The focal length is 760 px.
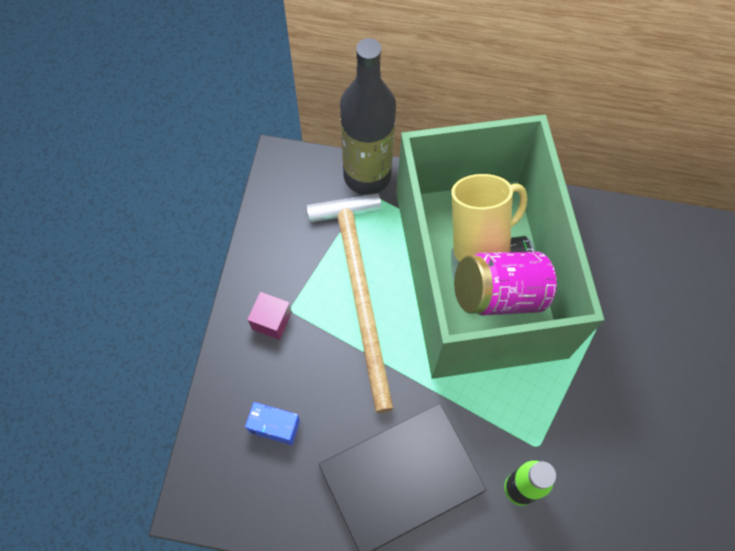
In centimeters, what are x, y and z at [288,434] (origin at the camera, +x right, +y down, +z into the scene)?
(-10.4, 21.0, 100.3)

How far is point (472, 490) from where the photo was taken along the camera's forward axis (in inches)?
38.91

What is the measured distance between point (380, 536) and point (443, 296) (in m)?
0.350

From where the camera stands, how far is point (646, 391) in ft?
3.507

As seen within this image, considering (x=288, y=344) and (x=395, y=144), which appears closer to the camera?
(x=288, y=344)

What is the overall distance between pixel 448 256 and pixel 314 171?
254 millimetres

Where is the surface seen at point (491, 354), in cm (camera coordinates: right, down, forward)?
(16.2, 10.4, 99.9)

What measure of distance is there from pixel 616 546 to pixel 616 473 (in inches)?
3.72

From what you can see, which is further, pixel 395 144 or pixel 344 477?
pixel 395 144

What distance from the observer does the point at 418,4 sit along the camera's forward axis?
4.017ft

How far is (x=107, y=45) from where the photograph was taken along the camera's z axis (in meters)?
2.300

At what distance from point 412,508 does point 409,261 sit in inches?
14.11

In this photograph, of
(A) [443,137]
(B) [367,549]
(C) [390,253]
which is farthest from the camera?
(C) [390,253]

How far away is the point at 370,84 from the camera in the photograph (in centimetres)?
96.0

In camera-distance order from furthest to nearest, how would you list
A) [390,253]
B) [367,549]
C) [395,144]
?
[395,144] > [390,253] > [367,549]

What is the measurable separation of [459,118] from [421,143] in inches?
18.80

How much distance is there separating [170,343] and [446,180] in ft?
3.466

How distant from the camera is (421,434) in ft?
3.332

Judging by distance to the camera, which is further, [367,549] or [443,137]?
[443,137]

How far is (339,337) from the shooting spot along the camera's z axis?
109.5 cm

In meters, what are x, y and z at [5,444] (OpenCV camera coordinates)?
(-0.879, 0.411, 1.844)

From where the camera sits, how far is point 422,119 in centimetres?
151.8

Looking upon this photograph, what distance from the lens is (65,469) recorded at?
1823 mm
